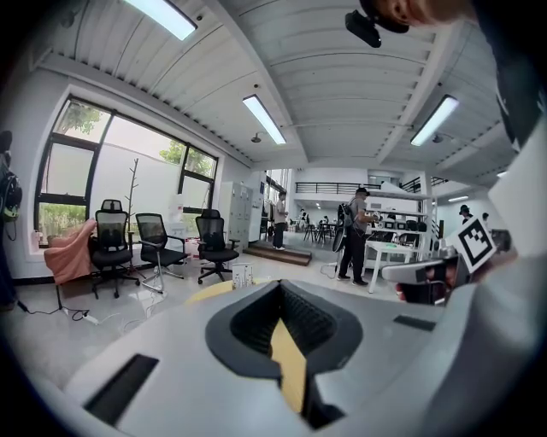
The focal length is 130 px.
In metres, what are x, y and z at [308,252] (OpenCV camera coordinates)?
(0.915, 0.958, 3.416)

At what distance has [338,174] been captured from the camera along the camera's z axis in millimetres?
4458

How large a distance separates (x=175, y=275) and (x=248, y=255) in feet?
6.078

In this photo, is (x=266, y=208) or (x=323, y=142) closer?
(x=323, y=142)

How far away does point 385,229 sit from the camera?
7.520ft

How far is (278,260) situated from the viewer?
3097 mm

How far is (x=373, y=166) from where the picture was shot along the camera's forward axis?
2.856 m

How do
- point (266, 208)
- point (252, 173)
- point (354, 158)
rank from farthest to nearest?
point (266, 208) → point (252, 173) → point (354, 158)

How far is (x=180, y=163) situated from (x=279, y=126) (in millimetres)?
2287

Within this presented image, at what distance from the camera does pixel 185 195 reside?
2623mm

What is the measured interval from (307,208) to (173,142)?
15.566 feet

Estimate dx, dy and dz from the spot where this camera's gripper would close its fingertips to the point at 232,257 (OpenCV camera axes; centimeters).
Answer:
(-64.8, 54.6, 172.1)

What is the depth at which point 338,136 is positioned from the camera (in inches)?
91.77

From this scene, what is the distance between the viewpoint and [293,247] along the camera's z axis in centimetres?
376.9

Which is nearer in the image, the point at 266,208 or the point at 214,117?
the point at 214,117

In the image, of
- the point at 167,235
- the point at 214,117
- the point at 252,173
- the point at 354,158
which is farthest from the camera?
the point at 252,173

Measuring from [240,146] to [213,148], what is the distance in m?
0.758

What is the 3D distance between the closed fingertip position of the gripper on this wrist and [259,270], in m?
2.590

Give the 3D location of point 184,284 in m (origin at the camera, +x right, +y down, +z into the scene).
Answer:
(-1.338, 0.987, 1.530)

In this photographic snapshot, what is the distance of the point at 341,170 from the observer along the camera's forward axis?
4.393 m

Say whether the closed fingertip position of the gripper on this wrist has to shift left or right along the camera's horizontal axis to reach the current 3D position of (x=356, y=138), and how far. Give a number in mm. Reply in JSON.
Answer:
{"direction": "right", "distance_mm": 1755}

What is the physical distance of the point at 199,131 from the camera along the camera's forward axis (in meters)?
2.229

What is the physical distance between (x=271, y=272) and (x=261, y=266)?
34.2cm

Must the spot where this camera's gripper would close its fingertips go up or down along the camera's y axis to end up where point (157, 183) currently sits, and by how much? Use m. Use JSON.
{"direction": "up", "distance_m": 0.728}

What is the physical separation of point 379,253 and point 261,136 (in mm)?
3306

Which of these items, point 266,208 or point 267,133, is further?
point 266,208

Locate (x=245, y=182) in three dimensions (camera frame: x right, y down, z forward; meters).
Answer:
(-0.985, -1.166, 4.101)
